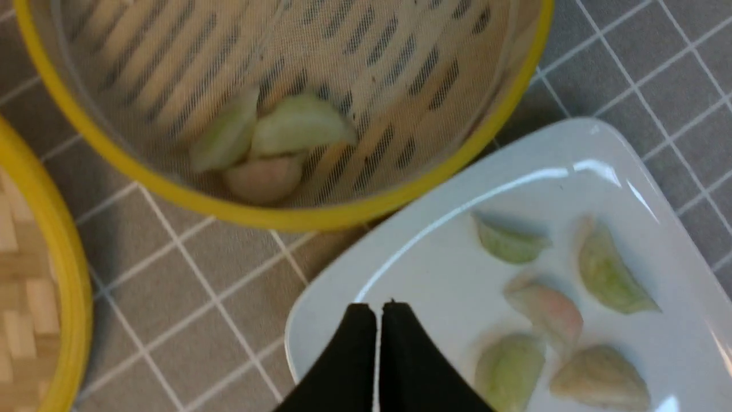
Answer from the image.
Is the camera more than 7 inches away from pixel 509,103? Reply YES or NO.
YES
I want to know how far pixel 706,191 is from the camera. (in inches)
12.6 inches, roughly.
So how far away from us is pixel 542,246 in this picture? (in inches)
Around 11.8 inches.
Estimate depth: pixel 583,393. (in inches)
Pixel 583,393 sits about 11.6 inches away.
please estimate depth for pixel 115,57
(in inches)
Its depth is about 10.5 inches.
